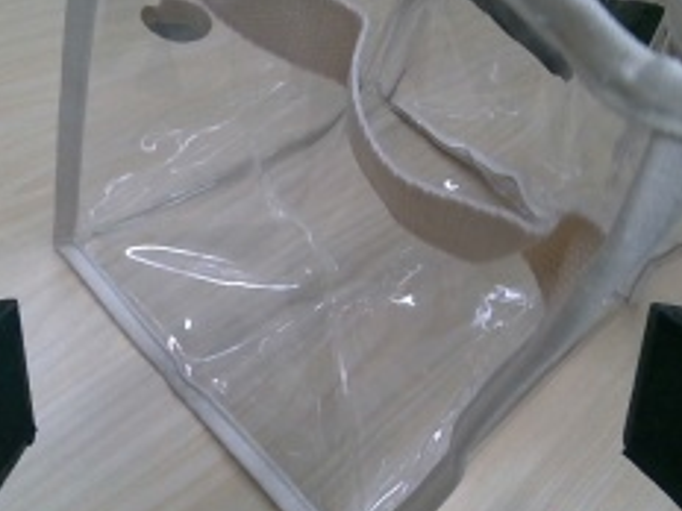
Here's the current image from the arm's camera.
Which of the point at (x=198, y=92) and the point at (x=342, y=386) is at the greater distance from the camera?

point at (x=198, y=92)

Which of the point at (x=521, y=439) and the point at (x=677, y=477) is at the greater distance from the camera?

point at (x=521, y=439)

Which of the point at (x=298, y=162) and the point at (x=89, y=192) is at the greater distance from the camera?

point at (x=298, y=162)

